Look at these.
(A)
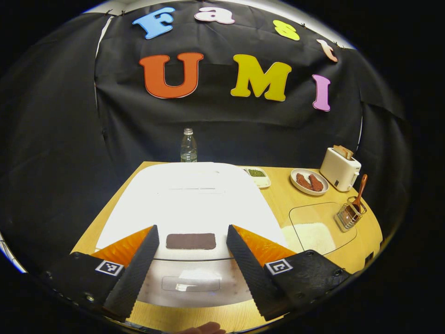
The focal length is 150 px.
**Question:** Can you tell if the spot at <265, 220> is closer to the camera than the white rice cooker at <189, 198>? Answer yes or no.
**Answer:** yes

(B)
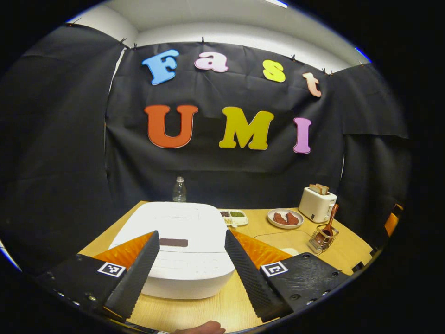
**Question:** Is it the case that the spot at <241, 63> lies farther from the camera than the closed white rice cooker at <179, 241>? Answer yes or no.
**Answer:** yes

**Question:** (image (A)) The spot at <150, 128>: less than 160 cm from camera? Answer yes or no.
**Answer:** yes

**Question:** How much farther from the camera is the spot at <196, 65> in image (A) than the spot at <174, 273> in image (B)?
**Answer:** 42.9 cm

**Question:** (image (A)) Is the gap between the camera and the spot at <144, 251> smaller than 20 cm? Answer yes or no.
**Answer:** yes

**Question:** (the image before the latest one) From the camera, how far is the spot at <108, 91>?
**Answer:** 51.7 cm

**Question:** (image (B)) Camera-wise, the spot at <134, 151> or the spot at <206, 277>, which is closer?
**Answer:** the spot at <206, 277>

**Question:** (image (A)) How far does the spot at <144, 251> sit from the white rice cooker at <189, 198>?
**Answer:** 13.0 cm

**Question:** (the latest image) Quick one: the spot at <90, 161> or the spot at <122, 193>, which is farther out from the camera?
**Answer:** the spot at <122, 193>

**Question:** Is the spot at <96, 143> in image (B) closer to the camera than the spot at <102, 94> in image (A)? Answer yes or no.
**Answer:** no

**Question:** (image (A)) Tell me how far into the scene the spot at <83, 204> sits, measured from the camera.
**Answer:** 53.4 cm

